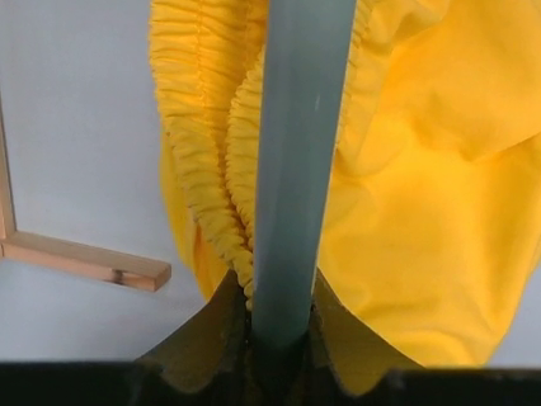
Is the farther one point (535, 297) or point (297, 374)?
point (535, 297)

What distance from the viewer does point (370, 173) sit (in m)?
0.234

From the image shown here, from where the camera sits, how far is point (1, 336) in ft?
1.404

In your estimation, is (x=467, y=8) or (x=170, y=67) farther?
(x=467, y=8)

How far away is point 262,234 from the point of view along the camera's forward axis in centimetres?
9.0

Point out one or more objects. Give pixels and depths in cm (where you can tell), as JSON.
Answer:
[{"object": "elastic waistband", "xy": [210, 112], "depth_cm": 15.0}, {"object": "pale mint-green hanger", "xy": [297, 124]}]

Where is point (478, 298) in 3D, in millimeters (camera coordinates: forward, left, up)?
(233, -100, -46)

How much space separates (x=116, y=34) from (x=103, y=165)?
87 millimetres

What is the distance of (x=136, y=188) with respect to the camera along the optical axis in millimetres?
341

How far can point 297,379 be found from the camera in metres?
0.104

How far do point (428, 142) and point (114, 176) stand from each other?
21.1cm

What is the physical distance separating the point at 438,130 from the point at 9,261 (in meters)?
0.340

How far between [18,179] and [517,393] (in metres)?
0.393

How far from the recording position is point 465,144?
233mm

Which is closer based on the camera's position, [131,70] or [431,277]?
[431,277]

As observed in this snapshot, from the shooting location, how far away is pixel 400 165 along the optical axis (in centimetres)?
23.9

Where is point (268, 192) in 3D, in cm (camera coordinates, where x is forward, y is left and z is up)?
(8.5, 0.0, 0.2)

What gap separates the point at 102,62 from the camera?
0.319 m
